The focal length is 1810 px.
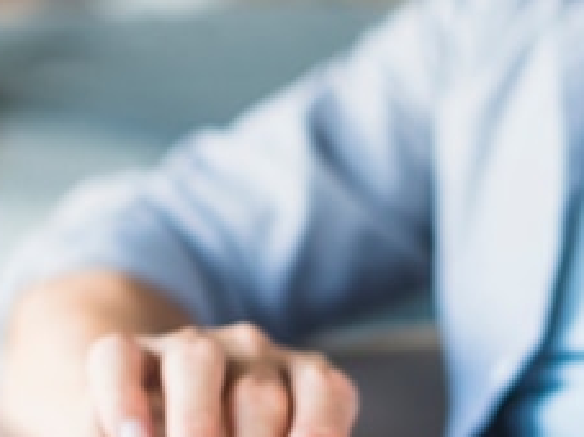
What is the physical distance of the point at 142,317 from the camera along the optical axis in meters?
1.03

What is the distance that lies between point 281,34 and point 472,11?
1.57 meters

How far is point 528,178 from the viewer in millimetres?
1064

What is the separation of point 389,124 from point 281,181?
0.08 m

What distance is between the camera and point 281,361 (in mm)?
859

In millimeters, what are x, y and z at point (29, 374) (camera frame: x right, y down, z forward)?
(-147, 87, 1014)

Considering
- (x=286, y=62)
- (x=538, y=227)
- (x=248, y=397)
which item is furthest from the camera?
(x=286, y=62)

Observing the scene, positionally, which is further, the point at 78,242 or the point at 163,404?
the point at 78,242

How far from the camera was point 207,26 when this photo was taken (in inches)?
111

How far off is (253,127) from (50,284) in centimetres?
20

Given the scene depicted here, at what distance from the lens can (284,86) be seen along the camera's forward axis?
2480 mm

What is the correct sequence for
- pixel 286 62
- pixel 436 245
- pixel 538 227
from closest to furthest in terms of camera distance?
pixel 538 227 → pixel 436 245 → pixel 286 62

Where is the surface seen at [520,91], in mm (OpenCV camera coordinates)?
(138, -77, 1100)

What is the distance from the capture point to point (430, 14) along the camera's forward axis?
120 centimetres

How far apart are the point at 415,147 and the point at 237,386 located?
1.33ft

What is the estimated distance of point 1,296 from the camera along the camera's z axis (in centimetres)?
114

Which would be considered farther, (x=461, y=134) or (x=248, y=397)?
(x=461, y=134)

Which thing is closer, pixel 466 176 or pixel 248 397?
pixel 248 397

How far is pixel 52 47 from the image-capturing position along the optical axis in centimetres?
275

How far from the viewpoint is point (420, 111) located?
3.92 ft

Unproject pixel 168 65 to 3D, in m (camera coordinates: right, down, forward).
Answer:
(-0.18, -0.22, 2.62)

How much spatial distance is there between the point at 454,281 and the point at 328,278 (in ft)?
0.35

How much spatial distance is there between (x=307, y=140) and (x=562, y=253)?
0.22 m
